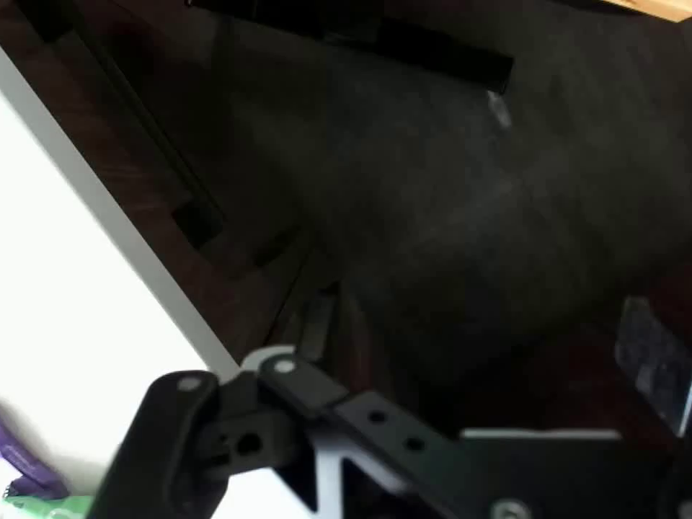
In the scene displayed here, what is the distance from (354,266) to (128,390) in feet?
3.00

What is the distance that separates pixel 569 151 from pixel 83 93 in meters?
1.04

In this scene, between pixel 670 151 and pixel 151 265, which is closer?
pixel 151 265

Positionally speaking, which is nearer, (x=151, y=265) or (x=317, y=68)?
(x=151, y=265)

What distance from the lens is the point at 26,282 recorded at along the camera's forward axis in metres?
0.32

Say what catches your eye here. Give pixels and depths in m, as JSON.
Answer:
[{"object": "purple packet", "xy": [5, 450], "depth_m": 0.324}]

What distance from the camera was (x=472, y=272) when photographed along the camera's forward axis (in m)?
1.23

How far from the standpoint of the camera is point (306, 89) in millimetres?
1153

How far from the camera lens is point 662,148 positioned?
1.15m

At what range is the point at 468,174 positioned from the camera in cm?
117.8

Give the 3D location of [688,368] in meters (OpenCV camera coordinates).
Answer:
(0.081, 0.026, 0.121)

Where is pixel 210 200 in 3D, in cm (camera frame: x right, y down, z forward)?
(-10.7, -4.7, 42.8)

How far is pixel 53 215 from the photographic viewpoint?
31.1 centimetres

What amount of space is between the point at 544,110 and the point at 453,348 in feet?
1.92

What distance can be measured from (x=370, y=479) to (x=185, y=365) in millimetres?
263

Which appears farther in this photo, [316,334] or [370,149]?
[370,149]

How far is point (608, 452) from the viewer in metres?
0.09

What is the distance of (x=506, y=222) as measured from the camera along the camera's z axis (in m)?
1.20
